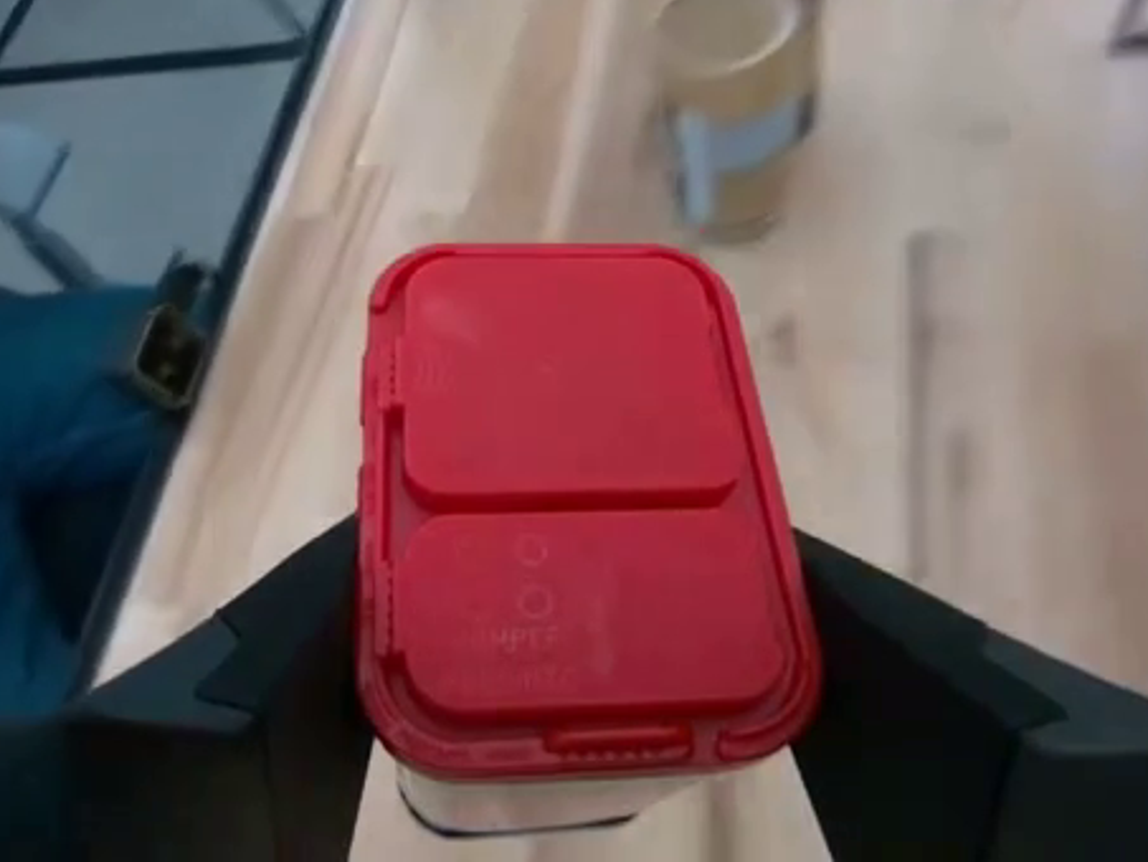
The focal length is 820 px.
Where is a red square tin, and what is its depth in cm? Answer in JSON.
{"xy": [571, 521], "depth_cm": 8.6}
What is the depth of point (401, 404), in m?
0.09
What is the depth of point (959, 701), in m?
0.06
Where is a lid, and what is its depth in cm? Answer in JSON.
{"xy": [779, 614], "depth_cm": 8.4}
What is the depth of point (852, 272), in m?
0.39
